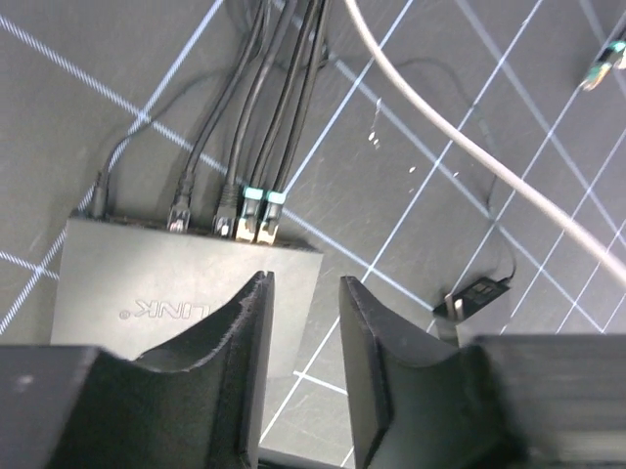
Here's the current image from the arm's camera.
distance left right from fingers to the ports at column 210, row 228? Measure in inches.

2.6 inches to the left

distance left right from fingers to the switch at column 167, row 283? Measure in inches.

3.4 inches to the left

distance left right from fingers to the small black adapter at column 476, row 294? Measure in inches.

6.6 inches to the right

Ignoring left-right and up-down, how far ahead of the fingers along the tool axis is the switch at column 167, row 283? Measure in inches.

1.8 inches

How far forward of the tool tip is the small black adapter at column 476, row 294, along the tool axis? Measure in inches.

4.6 inches

